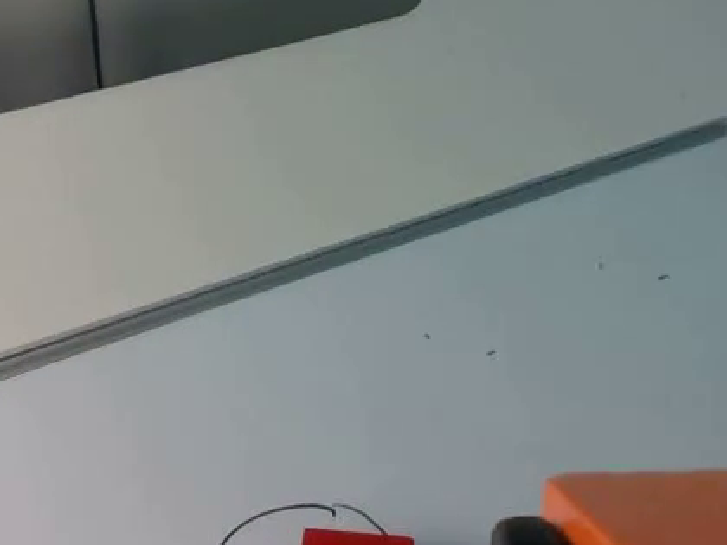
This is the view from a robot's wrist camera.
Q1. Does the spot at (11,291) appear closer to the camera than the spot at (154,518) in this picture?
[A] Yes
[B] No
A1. B

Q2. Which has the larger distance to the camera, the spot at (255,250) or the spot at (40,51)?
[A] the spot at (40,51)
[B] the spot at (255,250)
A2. A

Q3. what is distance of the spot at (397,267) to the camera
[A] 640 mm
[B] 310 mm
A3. A

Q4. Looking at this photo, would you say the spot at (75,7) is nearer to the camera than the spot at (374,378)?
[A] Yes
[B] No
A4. B

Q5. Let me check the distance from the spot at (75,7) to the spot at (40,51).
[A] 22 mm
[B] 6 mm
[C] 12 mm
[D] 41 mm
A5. D

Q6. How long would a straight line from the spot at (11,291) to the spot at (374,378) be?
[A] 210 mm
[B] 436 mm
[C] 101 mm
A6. A

